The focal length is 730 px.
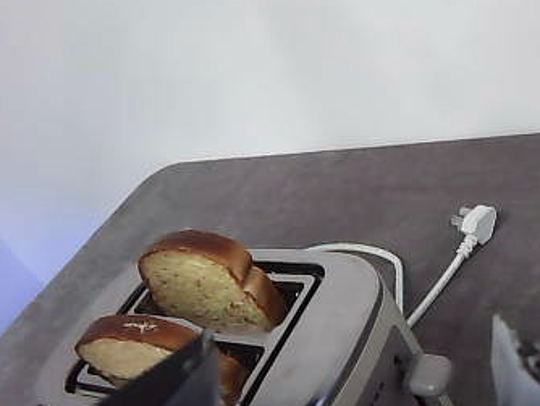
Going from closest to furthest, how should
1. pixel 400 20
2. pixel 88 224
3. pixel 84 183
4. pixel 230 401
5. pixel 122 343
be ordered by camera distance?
pixel 230 401, pixel 122 343, pixel 400 20, pixel 84 183, pixel 88 224

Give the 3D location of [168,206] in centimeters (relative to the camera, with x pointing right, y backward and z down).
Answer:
(-14.2, -106.0, 0.5)

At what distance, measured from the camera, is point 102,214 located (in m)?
1.387

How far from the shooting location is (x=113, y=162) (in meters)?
1.246

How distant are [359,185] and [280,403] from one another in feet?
1.638

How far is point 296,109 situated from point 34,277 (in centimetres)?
99.3

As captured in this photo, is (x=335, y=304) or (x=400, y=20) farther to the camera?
(x=400, y=20)

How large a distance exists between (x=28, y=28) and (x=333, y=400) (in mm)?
880

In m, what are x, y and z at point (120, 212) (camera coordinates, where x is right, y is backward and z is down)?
(-0.220, -1.119, 0.015)

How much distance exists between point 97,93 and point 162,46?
0.186 meters

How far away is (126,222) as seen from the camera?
1.083 m

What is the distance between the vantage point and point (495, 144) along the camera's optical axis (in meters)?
0.801

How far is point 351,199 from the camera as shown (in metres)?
0.854

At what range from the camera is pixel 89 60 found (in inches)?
42.89

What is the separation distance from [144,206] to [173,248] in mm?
612

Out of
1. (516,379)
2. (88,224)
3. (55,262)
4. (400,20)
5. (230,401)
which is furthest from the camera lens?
(55,262)

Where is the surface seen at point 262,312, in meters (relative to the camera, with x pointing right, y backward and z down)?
(-0.005, -0.477, 0.072)

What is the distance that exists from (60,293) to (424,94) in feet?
1.786

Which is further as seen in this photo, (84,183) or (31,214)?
(31,214)

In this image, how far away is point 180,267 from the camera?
1.643ft

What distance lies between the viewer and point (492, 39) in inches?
28.95

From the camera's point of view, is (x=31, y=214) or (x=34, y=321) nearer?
(x=34, y=321)

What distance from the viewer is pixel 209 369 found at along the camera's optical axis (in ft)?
0.385
